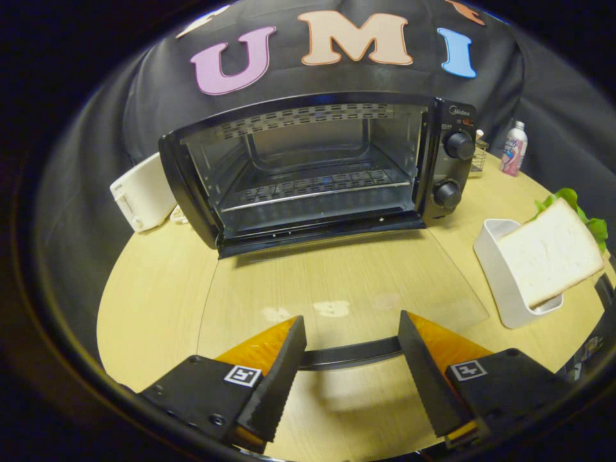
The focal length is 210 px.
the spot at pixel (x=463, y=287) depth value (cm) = 16.8
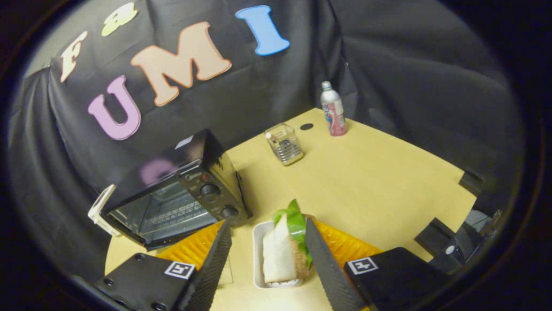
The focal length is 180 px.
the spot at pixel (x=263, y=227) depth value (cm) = 29.2
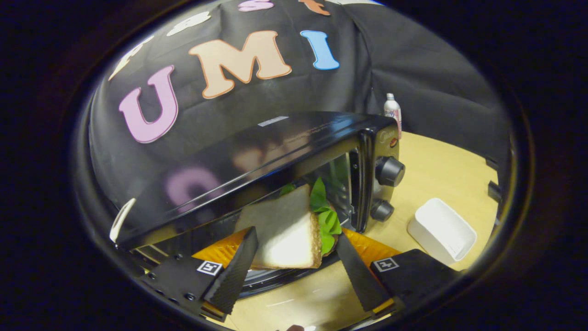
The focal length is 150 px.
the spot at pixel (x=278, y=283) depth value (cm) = 14.0
